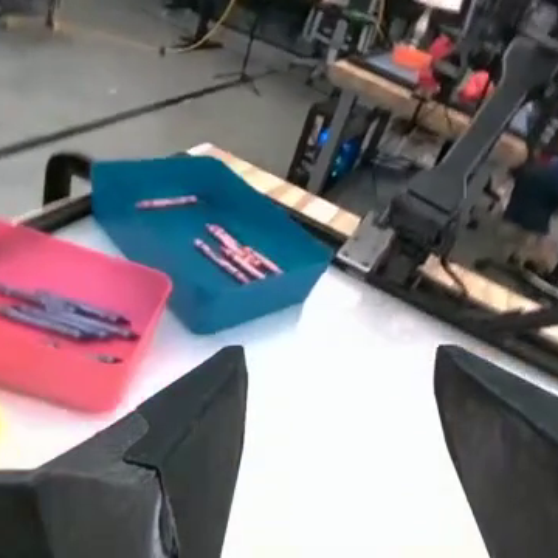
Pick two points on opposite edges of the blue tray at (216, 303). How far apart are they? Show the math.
Real span ≈ 27.5 cm
Opposite edges: (110, 161), (281, 308)
Span in pixels = √((281 − 110)² + (308 − 161)²) = 225 px
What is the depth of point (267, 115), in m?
3.753
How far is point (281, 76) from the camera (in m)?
4.768
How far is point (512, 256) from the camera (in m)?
2.938
